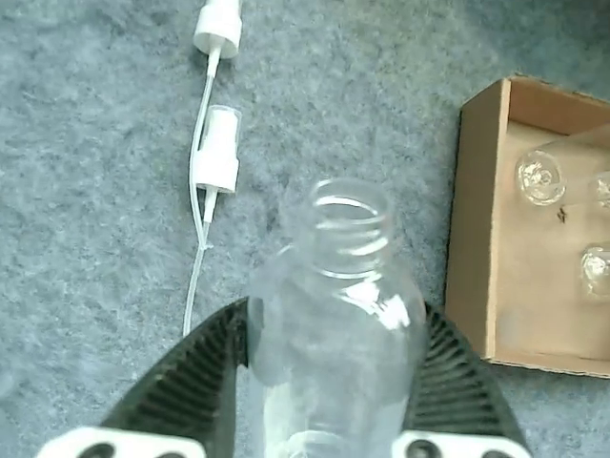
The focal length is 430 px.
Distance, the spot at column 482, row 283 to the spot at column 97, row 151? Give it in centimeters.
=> My estimate is 21 cm.
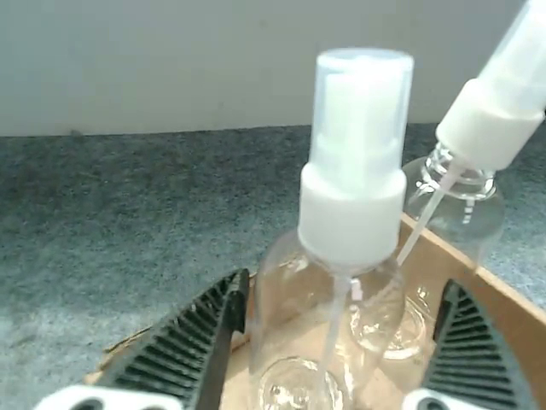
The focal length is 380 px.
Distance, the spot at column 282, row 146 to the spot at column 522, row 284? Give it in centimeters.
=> My estimate is 19 cm.
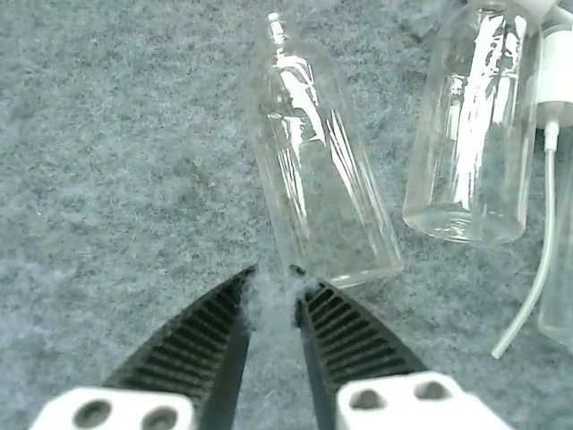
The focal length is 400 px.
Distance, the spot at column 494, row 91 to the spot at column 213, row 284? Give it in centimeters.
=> My estimate is 13 cm.
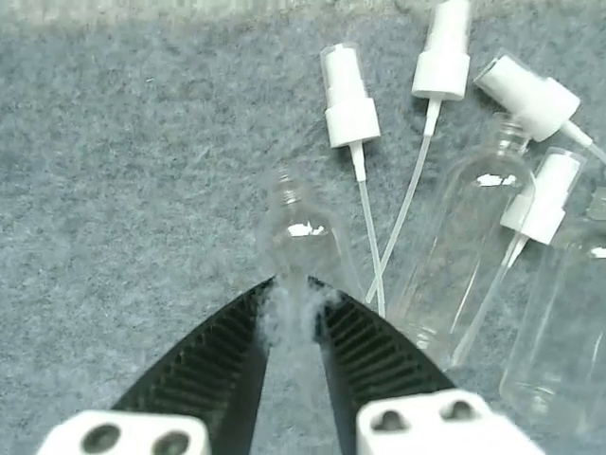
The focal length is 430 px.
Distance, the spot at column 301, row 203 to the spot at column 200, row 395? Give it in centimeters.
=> My estimate is 14 cm.
